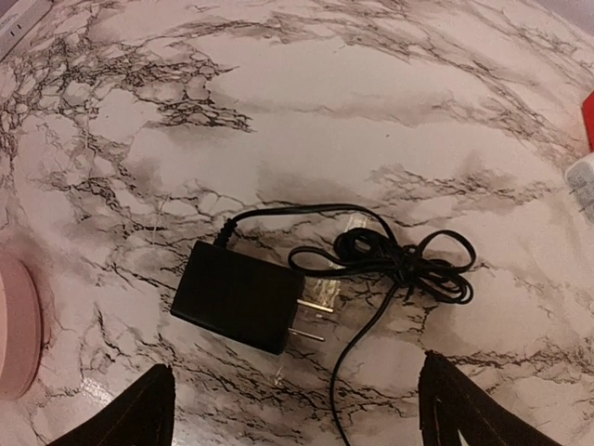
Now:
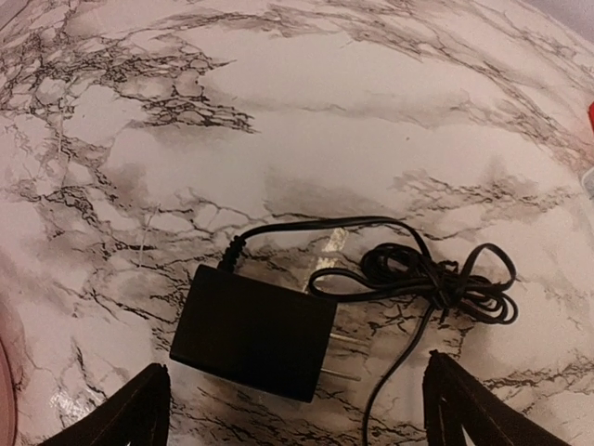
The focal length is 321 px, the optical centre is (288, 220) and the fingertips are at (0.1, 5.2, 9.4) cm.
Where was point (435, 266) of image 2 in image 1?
[399, 248]
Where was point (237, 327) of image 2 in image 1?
[223, 291]
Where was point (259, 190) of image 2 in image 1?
[253, 181]
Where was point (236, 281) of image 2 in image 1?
[225, 254]
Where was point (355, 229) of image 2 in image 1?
[332, 215]
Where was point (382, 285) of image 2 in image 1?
[349, 263]
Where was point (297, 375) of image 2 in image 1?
[269, 333]
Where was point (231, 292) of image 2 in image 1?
[221, 263]
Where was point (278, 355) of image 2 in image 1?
[254, 315]
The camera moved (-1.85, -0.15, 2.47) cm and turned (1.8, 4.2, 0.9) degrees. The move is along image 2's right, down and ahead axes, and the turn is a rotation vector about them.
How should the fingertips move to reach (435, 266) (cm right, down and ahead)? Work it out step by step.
Same point in image 1: (399, 248)
Lens distortion: too large to triangulate
Depth by eye ≈ 11.8 cm
Right of the camera ≈ 5.9 cm
Down from the camera ≈ 1.8 cm
From the fingertips = (right, down, depth) − fingertips = (5.9, 1.8, 11.8) − (0.1, 5.2, 9.4) = (5.8, -3.4, 2.4) cm
Would the fingertips close on that exact spot? no
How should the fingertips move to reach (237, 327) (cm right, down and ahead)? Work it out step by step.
Same point in image 1: (223, 291)
Lens distortion: small
Corrected for the turn = (223, 291) rotated by (-1.8, -4.2, -0.9) degrees = (199, 304)
Shift in x = 199 − 237 = -38 px
Pixels from centre = 199 − 288 = -89 px
Depth = (focal length × move right − pixels from centre × move ahead) ÷ shift = (321 × (-1.85) − (-89) × 2.47) ÷ (-38) = (-593.85 − (-219.83)) ÷ (-38) = -374.02 ÷ (-38) = 9.8 cm
Right of the camera ≈ -1.7 cm
Down from the camera ≈ 3.4 cm
From the fingertips = (right, down, depth) − fingertips = (-1.7, 3.4, 9.8) − (0.1, 5.2, 9.4) = (-1.8, -1.8, 0.4) cm
Would the fingertips close on that exact spot? maybe
